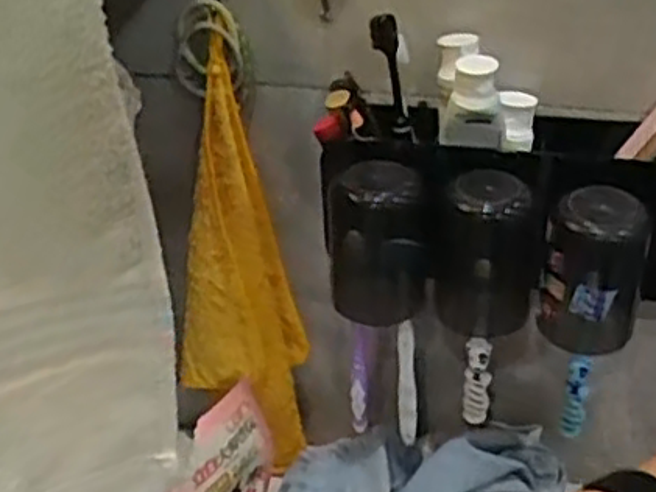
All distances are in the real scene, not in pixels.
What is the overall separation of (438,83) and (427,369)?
0.950 feet

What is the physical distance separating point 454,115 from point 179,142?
0.25 meters

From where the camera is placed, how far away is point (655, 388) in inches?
30.11

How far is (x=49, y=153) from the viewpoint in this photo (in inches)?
12.30

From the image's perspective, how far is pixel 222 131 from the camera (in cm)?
69.5

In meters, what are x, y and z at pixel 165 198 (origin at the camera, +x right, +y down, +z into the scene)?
(-0.138, -0.041, 0.789)

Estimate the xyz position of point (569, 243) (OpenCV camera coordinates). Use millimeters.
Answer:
(153, -1, 569)

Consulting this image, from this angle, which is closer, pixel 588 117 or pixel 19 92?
pixel 19 92

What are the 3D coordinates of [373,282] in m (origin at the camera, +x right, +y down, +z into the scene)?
(0.032, 0.026, 0.636)

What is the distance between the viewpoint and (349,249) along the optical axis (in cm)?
63.0

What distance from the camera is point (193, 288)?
785 millimetres

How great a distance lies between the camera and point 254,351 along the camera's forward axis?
772mm

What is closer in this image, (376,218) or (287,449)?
(376,218)

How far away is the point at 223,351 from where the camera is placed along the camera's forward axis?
0.79 metres

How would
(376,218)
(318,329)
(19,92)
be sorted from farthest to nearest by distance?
(318,329), (376,218), (19,92)

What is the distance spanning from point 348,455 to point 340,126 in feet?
0.99

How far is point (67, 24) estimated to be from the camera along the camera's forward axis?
288 millimetres

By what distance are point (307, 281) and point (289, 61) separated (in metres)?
0.19

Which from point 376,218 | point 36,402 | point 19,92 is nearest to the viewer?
point 19,92

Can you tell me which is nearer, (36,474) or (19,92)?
(19,92)

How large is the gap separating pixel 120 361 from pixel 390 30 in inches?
12.56

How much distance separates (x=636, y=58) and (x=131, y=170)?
46.0 centimetres

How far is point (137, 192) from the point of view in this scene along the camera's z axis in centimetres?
34.0
